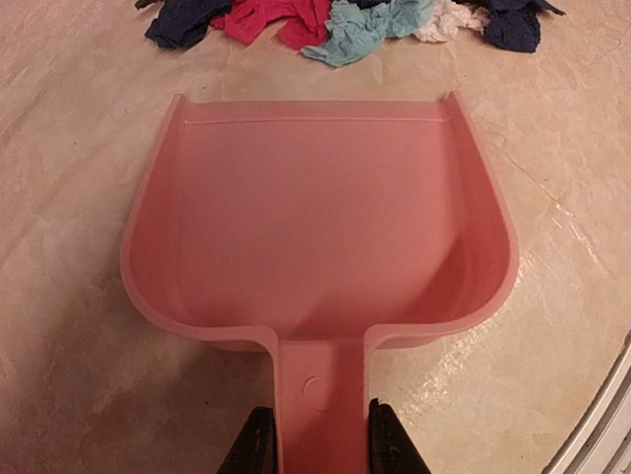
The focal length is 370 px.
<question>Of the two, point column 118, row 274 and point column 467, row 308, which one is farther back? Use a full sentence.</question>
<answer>In terms of distance to the camera, between point column 118, row 274 and point column 467, row 308 the larger belongs to point column 118, row 274.</answer>
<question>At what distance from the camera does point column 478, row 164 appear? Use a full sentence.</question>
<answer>Along the camera's viewing axis, point column 478, row 164 is 143 millimetres out.</answer>
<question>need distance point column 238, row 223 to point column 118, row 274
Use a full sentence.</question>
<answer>The direct distance between point column 238, row 223 and point column 118, row 274 works out to 68 millimetres.</answer>
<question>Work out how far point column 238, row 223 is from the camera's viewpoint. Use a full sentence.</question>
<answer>Looking through the camera, point column 238, row 223 is about 154 millimetres away.</answer>
